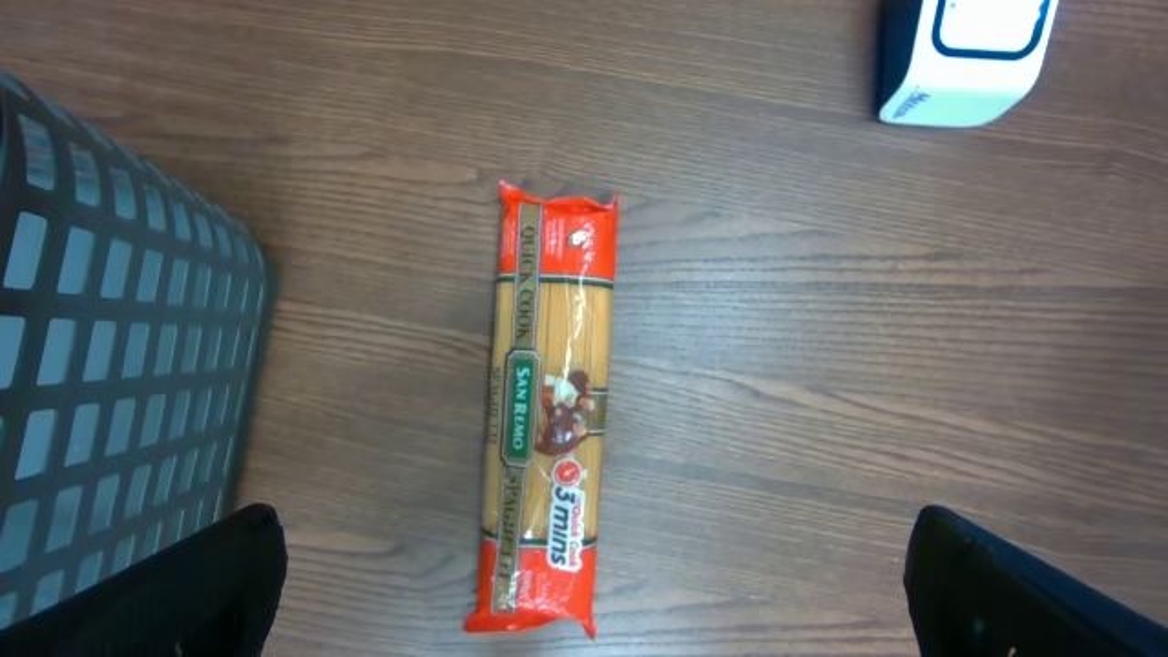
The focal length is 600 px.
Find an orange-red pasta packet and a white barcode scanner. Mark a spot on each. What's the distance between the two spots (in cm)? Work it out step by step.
Orange-red pasta packet: at (557, 252), depth ≈ 41.8 cm
White barcode scanner: at (962, 46), depth ≈ 39.0 cm
Offset across the image ≈ 30.2 cm
Depth offset = 41.8 - 39.0 = 2.8 cm
Distance = √(offset across the image² + depth offset²) = √(30.2² + 2.8²) = 30.3 cm
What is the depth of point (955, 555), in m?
0.086
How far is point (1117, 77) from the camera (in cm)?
46.0
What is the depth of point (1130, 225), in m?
0.455
